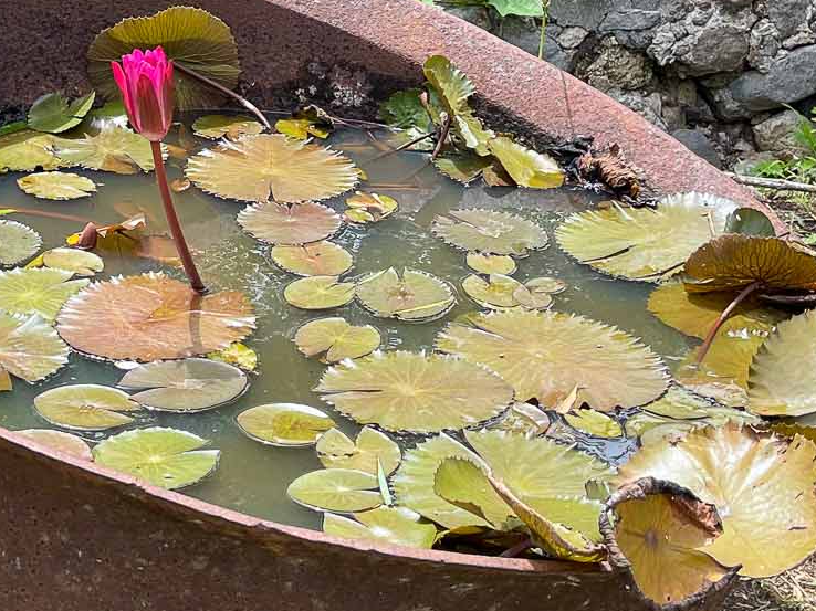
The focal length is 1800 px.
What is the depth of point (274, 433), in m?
1.548
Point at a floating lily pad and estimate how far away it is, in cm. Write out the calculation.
Pixel: (560, 356)
Edge pixels: (442, 332), (665, 381)
Apparent span = sqrt((665 - 442)^2 + (381 - 332)^2) = 228 px
True span ≈ 21.0 cm
Distance from the camera = focal length * true span / apparent span = 1800 * 21.0 / 228 = 165.8 cm
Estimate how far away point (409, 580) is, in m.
1.169
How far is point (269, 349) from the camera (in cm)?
167.8
